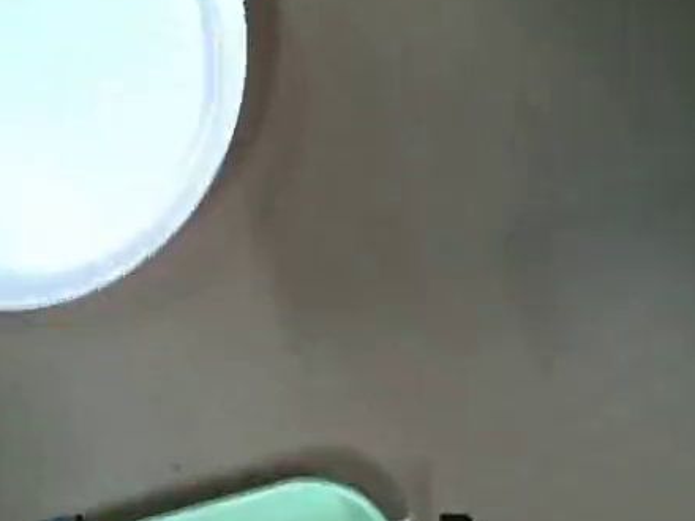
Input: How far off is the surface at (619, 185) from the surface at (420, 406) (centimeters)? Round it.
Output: My estimate is 11 cm.
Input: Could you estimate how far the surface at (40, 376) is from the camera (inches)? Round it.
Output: The camera is 9 in from the surface at (40, 376).
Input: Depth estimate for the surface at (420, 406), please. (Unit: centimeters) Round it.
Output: That's 24 cm.
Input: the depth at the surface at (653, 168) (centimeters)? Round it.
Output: It's roughly 24 cm from the lens.
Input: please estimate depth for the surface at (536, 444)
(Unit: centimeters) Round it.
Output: The surface at (536, 444) sits about 24 cm away.
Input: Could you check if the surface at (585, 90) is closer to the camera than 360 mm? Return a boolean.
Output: true
